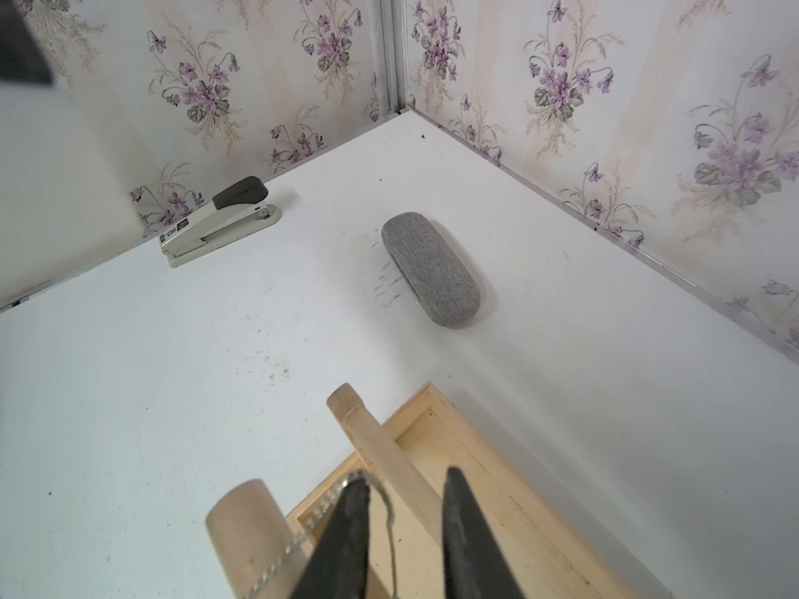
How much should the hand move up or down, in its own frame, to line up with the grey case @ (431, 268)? 10.4 centimetres down
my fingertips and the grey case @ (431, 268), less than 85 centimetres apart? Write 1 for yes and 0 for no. 1
